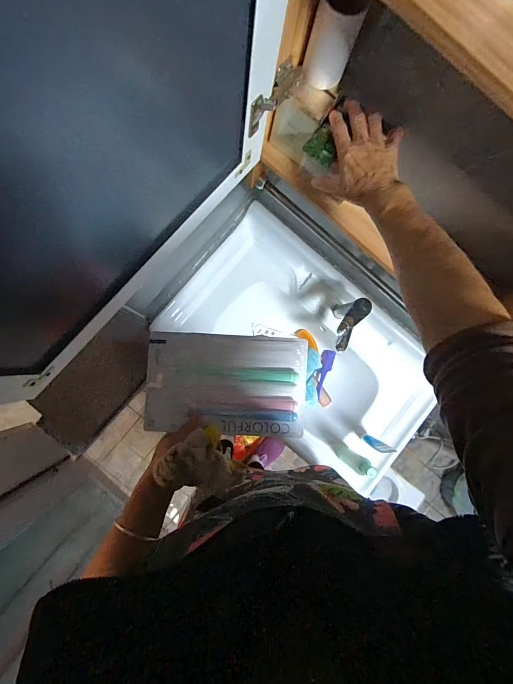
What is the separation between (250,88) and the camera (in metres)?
0.362

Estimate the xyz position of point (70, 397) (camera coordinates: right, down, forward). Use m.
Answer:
(-0.835, 0.249, 1.469)

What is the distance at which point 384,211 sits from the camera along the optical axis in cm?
39.6

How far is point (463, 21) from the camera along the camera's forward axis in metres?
0.252

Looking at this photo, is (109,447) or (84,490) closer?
(84,490)

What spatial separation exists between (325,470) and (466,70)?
30.28 inches

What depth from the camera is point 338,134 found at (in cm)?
44.0

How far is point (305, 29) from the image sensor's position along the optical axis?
38.4 centimetres

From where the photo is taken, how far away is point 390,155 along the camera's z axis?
425mm

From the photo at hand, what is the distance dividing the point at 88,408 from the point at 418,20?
164.6 cm

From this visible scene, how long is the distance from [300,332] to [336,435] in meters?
0.344

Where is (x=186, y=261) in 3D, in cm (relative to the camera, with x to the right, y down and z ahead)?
(-19.4, -22.2, 90.0)

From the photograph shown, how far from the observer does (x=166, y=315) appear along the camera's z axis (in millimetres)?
908

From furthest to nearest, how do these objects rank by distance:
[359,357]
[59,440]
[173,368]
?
[59,440] > [359,357] > [173,368]

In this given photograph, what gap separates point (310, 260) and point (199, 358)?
56.6cm

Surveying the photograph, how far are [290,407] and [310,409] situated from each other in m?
0.587

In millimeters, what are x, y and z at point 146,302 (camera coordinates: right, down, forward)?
(-295, -107, 878)

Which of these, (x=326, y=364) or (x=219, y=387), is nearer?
(x=219, y=387)

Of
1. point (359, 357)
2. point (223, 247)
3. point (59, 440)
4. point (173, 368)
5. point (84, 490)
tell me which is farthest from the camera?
point (59, 440)

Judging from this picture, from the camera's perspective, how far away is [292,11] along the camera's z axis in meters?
0.348

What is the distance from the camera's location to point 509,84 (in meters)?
0.251

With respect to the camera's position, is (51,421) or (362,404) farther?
(51,421)

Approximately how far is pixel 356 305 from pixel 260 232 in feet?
1.159
